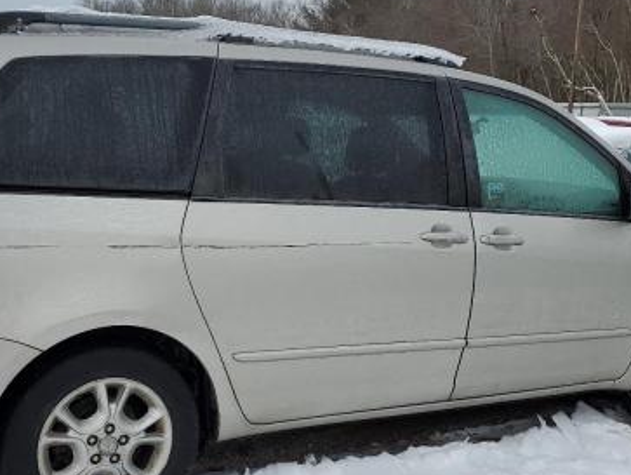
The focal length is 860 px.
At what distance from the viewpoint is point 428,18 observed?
202 ft

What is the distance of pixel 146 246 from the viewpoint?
9.53 feet

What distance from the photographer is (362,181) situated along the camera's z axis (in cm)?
344

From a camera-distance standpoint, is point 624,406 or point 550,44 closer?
point 624,406

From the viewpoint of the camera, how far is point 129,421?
2.97 m

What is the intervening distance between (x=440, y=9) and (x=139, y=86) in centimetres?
6026

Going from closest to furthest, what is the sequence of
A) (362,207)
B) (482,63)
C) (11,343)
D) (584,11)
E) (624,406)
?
(11,343)
(362,207)
(624,406)
(584,11)
(482,63)

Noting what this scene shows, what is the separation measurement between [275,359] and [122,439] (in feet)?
2.09

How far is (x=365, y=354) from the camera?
340 cm

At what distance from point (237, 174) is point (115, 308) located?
0.69m

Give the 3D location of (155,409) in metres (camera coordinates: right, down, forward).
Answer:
(-0.57, 0.61, 2.99)

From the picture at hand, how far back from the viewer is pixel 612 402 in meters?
4.76

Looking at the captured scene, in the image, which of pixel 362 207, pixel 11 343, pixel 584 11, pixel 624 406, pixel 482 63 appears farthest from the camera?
pixel 482 63

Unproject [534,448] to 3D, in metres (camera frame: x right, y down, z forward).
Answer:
(1.01, 0.97, 4.01)

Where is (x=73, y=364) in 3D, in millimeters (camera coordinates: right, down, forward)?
(-808, 424, 2814)

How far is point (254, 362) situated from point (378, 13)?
235 feet

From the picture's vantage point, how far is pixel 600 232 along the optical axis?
405 centimetres

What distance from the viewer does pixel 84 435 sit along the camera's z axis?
9.40 ft

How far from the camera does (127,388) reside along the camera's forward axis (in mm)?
2930

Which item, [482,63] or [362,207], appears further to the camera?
[482,63]

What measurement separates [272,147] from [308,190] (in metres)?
0.22

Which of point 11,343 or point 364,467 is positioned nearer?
point 11,343

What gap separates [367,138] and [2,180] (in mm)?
1456
